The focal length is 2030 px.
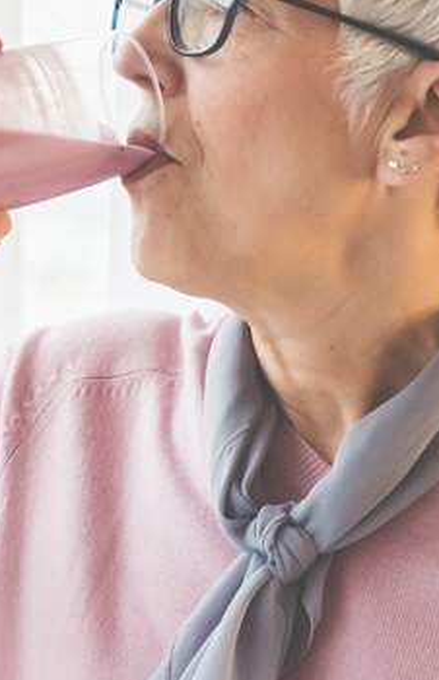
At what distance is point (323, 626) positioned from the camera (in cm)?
137

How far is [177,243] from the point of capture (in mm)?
1329

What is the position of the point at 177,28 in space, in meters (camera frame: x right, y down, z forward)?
(-0.03, -0.21, 1.35)

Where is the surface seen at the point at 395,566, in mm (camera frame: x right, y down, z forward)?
(119, 153, 1368)

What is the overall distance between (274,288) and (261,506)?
151mm

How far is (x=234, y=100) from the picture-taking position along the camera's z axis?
1.34 m

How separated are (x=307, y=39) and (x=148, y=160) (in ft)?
0.44

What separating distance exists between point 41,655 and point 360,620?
9.1 inches

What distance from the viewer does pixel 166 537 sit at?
142 centimetres

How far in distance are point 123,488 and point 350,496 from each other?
0.19m

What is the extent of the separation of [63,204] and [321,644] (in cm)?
66

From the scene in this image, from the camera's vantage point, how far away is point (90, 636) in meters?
1.41

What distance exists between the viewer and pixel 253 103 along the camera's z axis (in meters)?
1.34

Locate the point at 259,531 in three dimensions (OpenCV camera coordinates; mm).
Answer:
(27, 128, 1361)

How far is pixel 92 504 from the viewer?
4.73 ft

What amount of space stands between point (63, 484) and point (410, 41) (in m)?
0.39

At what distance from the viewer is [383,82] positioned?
4.47 ft

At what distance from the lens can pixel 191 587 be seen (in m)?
1.41
